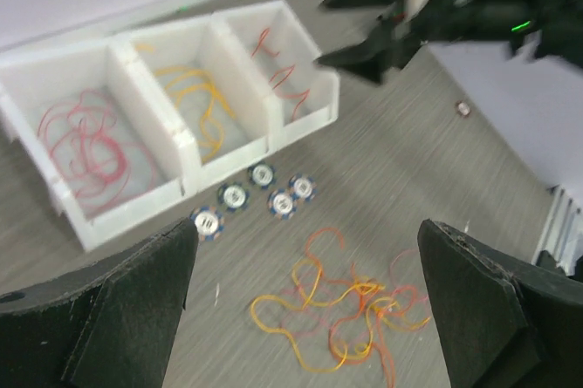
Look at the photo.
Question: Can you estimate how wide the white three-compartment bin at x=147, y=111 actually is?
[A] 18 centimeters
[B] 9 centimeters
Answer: A

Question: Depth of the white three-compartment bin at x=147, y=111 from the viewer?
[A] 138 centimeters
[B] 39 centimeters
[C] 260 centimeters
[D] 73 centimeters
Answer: B

